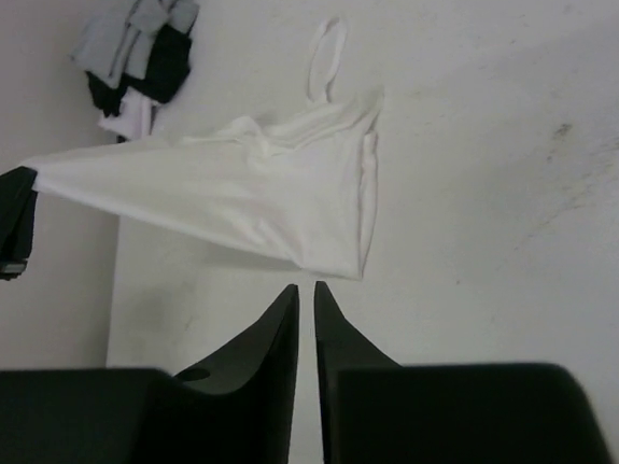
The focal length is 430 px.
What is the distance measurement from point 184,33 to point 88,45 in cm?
17.4

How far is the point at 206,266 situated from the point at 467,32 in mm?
385

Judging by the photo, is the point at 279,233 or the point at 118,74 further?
the point at 118,74

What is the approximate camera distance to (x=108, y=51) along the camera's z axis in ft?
2.153

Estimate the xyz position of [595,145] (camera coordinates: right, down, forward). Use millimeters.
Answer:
(167, -50, 241)

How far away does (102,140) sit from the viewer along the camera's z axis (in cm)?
81.9

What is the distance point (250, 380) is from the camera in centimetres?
6.8

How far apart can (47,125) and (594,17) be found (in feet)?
2.666

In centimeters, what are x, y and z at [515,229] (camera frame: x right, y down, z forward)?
(13.2, -0.1, 26.8)

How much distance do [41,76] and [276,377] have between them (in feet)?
2.871

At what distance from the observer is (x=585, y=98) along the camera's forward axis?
0.812 feet

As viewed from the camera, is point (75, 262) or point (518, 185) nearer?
point (518, 185)

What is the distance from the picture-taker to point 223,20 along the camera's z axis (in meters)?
0.581

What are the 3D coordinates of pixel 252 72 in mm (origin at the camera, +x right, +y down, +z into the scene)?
(-68, -192, 513)

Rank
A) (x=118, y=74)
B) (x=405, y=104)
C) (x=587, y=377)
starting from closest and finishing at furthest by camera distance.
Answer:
1. (x=587, y=377)
2. (x=405, y=104)
3. (x=118, y=74)

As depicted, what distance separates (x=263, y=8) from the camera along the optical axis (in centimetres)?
51.4

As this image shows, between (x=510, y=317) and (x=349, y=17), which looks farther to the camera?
(x=349, y=17)

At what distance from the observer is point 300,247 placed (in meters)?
0.399

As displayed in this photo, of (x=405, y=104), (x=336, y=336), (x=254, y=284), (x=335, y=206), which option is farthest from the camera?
(x=254, y=284)

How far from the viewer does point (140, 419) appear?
0.031 meters

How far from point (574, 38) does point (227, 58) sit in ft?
1.381

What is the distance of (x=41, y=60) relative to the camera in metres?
0.754

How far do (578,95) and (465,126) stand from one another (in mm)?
73
